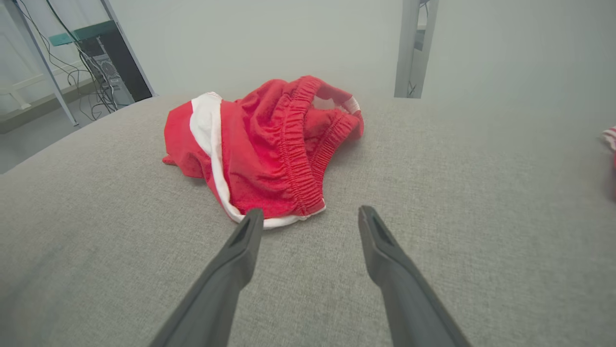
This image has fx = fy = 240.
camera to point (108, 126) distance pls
41.1 cm

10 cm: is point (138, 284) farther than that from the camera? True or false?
true

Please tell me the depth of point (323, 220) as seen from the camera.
18.4 cm

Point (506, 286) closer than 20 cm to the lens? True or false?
true

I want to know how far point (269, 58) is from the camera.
69.9 cm

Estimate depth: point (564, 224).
15.5 cm

